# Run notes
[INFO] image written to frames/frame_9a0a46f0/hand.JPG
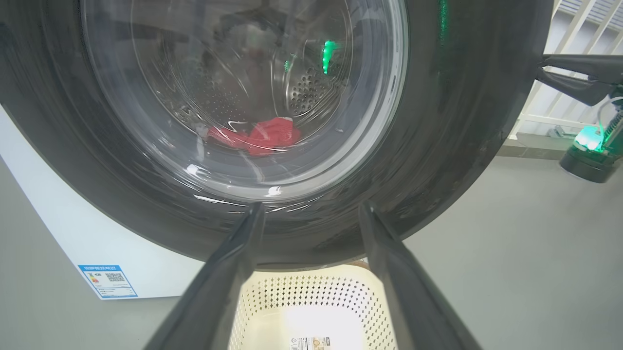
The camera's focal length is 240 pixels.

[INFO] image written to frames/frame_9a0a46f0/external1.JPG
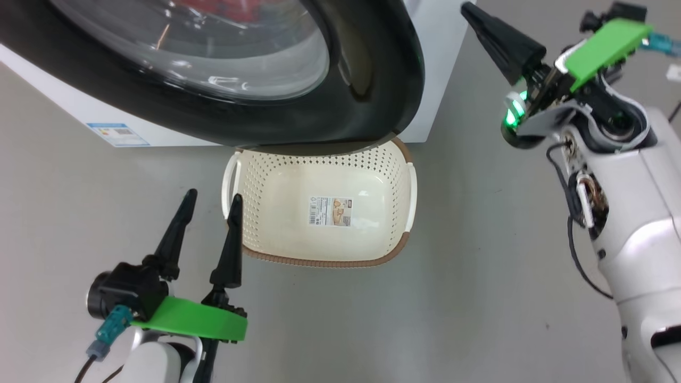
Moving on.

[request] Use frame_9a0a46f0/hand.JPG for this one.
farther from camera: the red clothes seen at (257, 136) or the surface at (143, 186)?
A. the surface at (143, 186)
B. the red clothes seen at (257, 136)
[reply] B
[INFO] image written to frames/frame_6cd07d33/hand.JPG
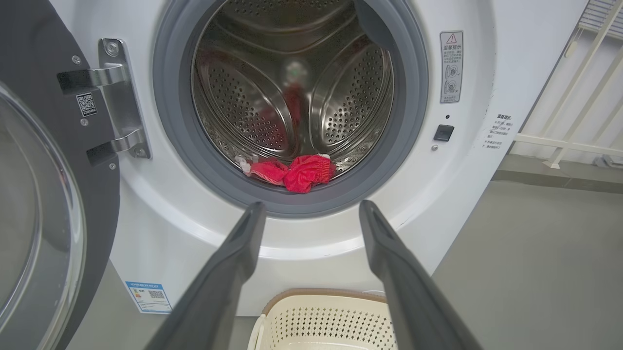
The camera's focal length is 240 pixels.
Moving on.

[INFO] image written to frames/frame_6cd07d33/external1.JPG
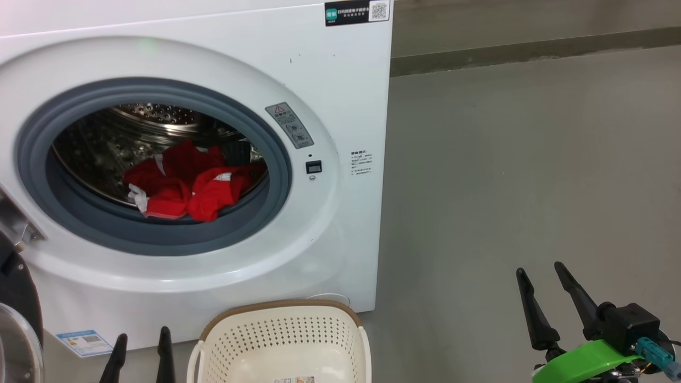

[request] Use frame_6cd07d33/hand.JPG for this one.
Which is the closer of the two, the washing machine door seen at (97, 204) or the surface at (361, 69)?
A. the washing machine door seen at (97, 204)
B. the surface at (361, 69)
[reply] A
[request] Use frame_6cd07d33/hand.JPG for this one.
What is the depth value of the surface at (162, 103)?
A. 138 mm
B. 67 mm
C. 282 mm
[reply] C
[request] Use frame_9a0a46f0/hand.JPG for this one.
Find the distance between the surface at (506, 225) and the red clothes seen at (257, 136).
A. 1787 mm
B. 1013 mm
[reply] B
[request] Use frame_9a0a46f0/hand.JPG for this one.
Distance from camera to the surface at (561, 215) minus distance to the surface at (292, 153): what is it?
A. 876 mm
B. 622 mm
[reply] B
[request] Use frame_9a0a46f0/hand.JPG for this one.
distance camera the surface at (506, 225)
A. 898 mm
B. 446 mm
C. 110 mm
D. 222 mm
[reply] A
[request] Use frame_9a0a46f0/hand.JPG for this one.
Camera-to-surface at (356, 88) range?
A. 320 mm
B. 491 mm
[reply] A
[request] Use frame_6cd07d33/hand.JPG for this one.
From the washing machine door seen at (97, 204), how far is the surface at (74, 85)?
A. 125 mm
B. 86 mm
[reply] A
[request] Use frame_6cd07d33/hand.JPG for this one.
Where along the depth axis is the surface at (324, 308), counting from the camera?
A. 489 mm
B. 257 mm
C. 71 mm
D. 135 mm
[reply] A
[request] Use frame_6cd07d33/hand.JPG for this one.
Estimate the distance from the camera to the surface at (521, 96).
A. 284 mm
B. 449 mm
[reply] A
